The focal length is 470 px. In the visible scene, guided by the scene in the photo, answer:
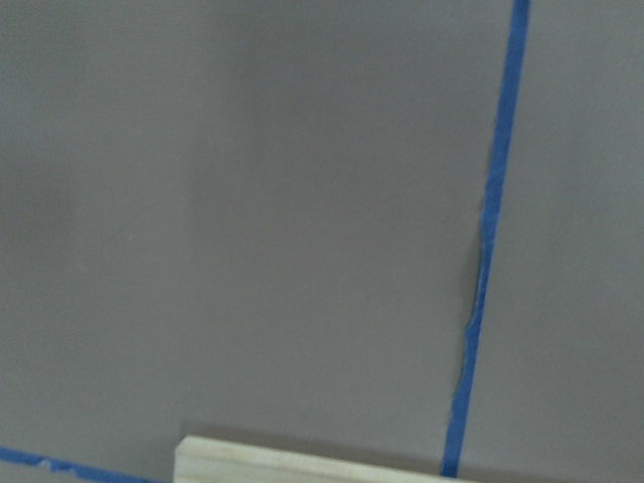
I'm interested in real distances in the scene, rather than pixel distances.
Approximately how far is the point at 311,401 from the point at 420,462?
7.7 centimetres

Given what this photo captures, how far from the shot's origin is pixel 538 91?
26.5cm

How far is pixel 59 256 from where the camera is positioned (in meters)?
0.313

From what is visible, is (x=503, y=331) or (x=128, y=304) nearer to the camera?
(x=503, y=331)

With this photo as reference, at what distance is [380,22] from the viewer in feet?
0.901

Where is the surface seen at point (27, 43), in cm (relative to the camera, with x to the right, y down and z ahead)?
(-19.6, -13.0, 30.6)

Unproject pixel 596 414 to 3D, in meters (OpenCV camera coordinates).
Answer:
(0.161, 0.103, 0.273)

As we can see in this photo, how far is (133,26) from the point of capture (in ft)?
0.970

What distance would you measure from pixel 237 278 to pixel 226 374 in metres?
0.064

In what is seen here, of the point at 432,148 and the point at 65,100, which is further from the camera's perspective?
the point at 65,100

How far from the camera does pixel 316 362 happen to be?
0.294 metres

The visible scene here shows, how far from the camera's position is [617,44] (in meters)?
0.258

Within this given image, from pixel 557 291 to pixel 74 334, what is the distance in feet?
1.018

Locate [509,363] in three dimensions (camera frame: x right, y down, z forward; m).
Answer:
(0.111, 0.074, 0.278)

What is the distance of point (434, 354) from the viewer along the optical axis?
283 mm

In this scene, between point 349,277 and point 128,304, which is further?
point 128,304

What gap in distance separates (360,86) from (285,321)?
0.499ft

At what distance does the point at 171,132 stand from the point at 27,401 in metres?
0.214

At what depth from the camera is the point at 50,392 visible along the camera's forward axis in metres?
0.321

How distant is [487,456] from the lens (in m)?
0.283

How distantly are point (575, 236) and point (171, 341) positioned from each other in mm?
257
